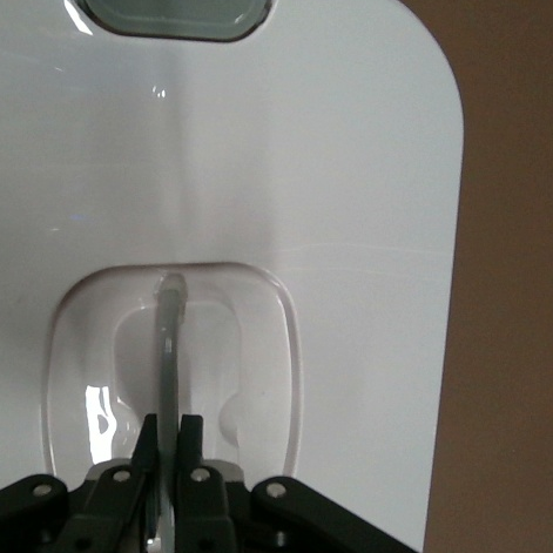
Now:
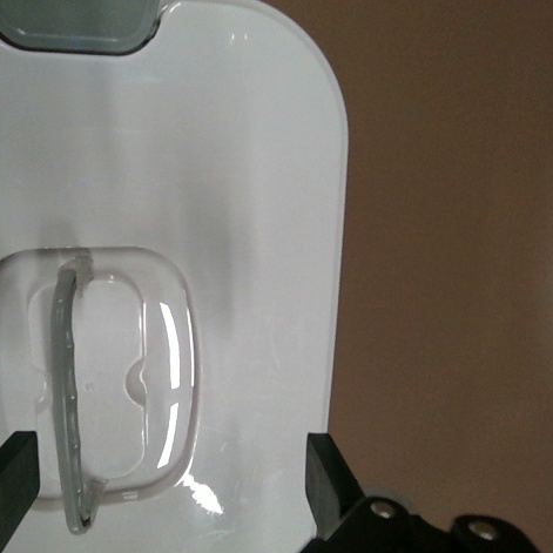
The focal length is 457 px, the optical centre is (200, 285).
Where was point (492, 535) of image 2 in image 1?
on the gripper
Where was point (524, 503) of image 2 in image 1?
out of view
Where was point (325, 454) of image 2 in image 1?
on the gripper
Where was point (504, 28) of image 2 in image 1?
out of view
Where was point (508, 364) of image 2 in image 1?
out of view
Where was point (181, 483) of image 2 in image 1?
hidden
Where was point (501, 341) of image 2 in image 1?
out of view
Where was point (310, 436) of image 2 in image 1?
on the gripper
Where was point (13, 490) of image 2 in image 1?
on the gripper
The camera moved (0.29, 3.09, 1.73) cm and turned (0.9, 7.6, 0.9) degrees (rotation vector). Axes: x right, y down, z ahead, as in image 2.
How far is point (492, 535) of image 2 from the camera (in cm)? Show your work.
In image 1: it moves with the camera, so can't triangulate
Depth by eye ≈ 9.2 cm
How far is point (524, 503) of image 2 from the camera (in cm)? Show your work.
In image 1: out of view, so can't triangulate
Depth by eye ≈ 46.6 cm
